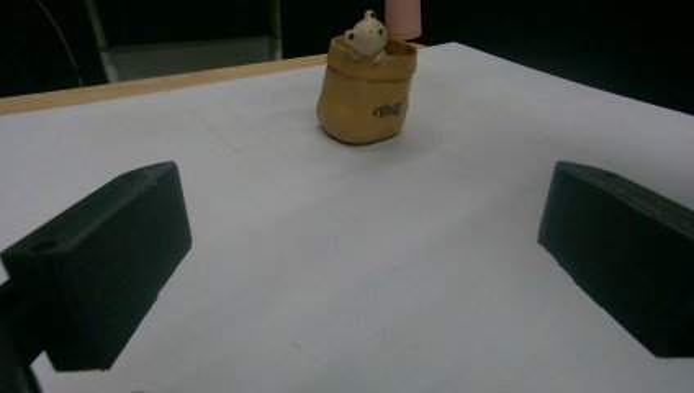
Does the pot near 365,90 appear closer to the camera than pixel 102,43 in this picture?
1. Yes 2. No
1.
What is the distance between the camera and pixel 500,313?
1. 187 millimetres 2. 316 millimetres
1.
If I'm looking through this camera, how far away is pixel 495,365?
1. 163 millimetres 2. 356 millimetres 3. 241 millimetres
1.
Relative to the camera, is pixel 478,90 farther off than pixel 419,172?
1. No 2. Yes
2.
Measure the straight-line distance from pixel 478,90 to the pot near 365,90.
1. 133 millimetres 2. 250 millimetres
2.
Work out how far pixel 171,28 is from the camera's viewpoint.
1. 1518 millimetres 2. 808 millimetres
1.
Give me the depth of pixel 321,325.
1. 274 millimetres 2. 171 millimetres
2.
